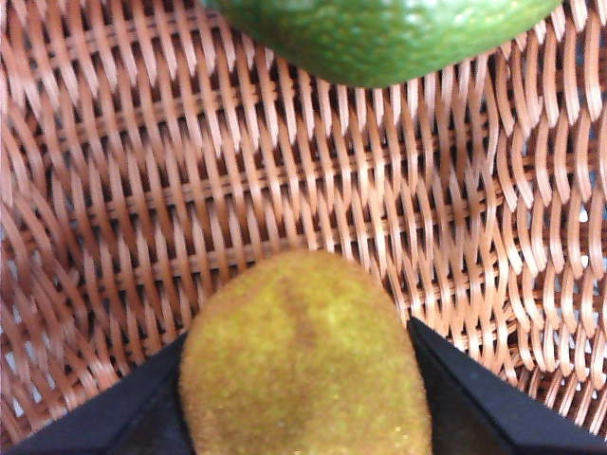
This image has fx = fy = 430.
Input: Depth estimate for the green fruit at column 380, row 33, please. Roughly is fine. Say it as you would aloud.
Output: eighty-four millimetres
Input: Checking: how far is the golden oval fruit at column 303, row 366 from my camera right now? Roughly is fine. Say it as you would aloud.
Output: eighty-three millimetres
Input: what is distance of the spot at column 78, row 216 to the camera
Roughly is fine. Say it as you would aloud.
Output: one hundred twenty-two millimetres
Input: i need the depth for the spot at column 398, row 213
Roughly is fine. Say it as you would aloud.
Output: one hundred thirty-five millimetres
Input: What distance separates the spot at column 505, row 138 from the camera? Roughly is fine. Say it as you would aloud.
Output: one hundred twenty-nine millimetres
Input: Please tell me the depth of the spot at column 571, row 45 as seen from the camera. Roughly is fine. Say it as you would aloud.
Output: one hundred fifteen millimetres
